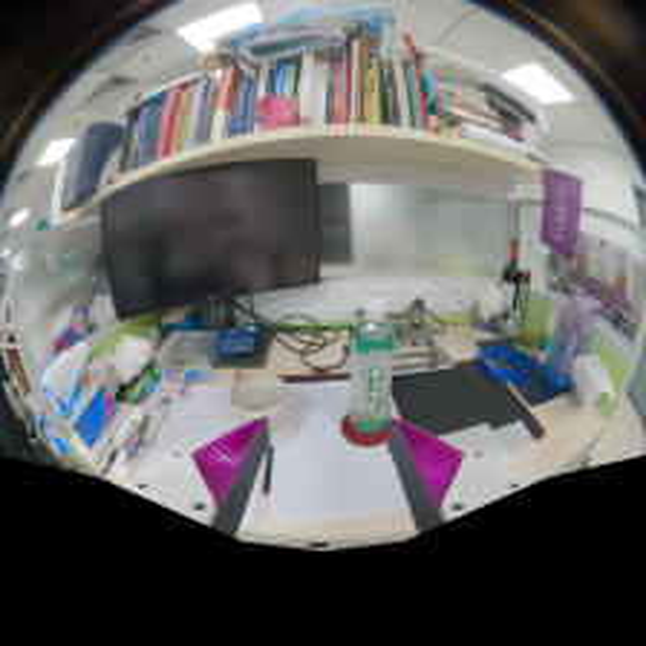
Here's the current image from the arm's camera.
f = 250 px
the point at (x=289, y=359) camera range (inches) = 23.8
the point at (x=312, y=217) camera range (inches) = 22.5
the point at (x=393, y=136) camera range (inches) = 13.5
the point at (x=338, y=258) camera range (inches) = 27.3
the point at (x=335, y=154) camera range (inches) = 18.8
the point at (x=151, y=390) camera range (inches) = 17.6
